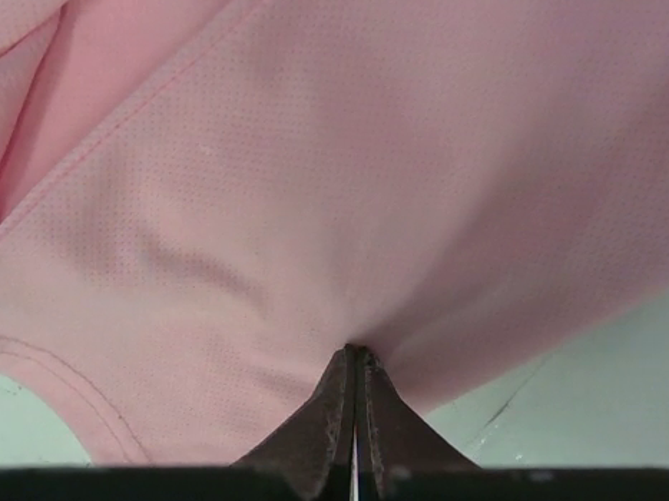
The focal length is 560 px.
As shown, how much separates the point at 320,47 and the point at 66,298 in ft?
0.327

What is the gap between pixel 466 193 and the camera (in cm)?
12.1

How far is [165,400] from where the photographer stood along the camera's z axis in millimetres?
170

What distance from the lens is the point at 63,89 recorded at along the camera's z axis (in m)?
0.139

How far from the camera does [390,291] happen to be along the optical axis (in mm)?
134

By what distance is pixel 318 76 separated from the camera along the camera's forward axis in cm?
12.0

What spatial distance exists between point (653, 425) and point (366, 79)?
0.110 meters

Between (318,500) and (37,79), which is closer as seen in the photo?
(318,500)

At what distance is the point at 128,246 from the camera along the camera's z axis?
14.5cm

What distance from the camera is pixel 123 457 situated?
0.184m

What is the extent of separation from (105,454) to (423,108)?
152 millimetres

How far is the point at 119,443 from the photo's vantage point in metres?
0.182

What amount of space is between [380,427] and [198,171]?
0.076 metres

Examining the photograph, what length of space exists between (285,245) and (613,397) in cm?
9.0

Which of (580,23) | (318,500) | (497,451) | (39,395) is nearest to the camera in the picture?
(318,500)

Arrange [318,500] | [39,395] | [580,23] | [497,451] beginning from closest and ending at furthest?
[318,500]
[580,23]
[497,451]
[39,395]

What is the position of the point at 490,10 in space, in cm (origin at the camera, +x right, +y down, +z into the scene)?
(3.0, -4.5, 10.7)

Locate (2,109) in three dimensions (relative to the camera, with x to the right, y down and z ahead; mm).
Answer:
(-78, -33, 137)

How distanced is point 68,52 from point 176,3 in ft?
0.101

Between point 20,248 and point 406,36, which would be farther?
point 20,248

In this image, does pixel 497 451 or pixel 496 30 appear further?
pixel 497 451

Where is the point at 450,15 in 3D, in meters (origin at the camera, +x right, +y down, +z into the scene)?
(0.022, -0.045, 0.109)

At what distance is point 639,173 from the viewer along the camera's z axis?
4.33 inches
